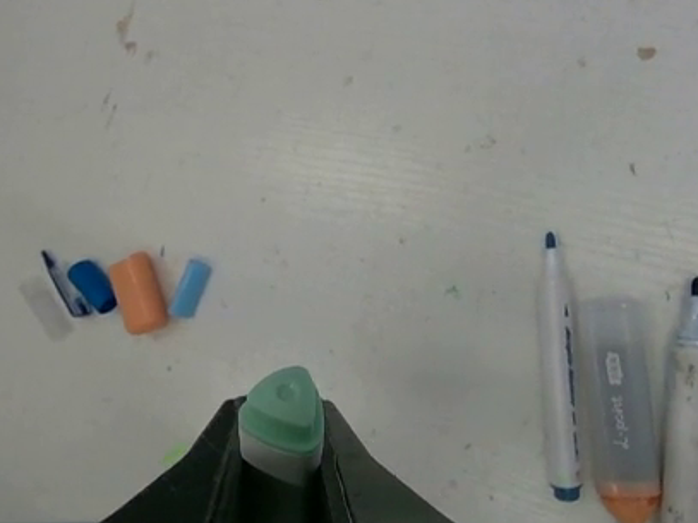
(1) Which of point column 318, row 81 or the orange highlighter seen at column 618, row 415 is the shorter distance from the camera?
Solution: orange highlighter seen at column 618, row 415
(2) Which of point column 479, row 110 or point column 679, row 477 is the shorter distance from the camera?
Solution: point column 679, row 477
(3) Which of point column 146, row 410 or point column 506, row 259 is the shorter distance from the camera?
Solution: point column 506, row 259
(4) What's the depth of point column 395, row 439 in this frame? [cm]
Solution: 31.6
